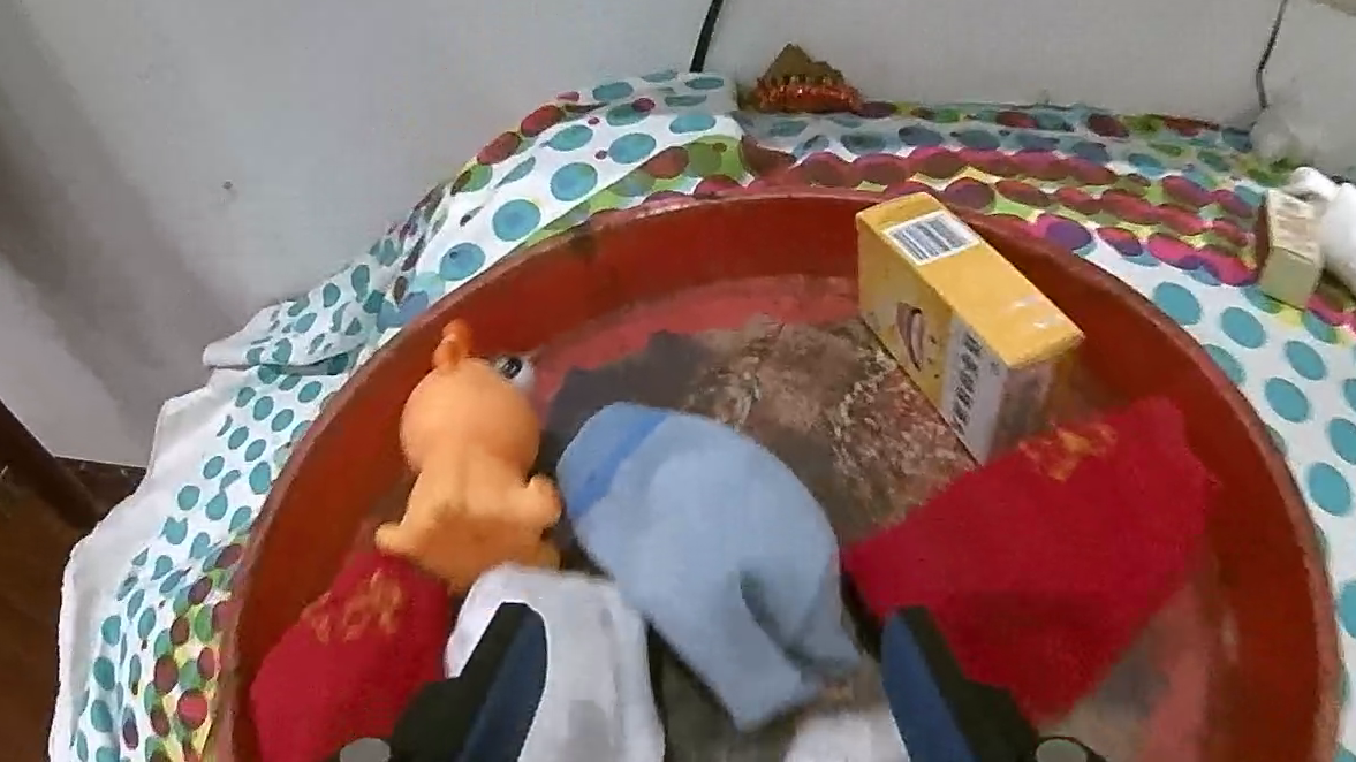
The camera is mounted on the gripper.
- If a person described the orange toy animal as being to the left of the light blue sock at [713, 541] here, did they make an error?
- no
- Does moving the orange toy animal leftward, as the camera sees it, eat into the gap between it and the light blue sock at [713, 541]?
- no
